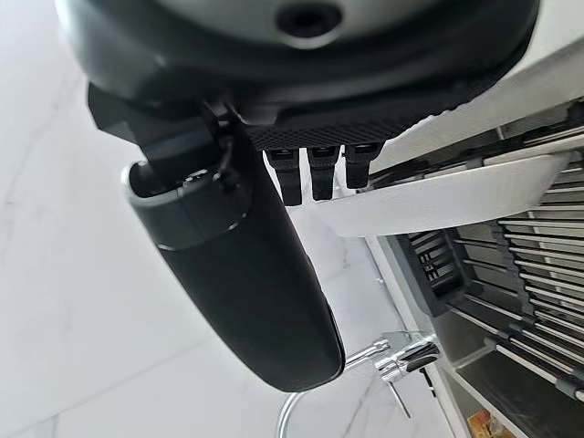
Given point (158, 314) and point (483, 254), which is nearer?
point (483, 254)

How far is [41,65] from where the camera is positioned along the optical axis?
463 millimetres

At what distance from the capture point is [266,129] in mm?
67

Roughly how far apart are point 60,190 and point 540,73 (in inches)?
24.65

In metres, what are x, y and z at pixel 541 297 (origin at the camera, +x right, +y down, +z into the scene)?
(0.248, 0.068, 0.268)

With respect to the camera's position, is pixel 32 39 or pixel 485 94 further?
pixel 32 39

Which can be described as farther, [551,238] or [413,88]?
[551,238]

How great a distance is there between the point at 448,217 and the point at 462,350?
30.7cm

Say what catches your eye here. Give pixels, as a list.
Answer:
- plate (437, 195)

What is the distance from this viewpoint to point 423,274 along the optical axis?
1.208 feet

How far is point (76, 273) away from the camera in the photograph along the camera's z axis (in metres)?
0.486

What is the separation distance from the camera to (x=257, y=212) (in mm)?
60

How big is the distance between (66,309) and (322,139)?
1.956 ft

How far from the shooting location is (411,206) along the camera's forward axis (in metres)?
0.198

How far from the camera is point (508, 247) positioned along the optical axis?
0.280m

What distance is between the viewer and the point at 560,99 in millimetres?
129

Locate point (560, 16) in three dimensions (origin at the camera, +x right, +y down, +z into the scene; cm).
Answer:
(11.1, -8.6, 10.8)

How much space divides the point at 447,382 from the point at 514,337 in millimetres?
232
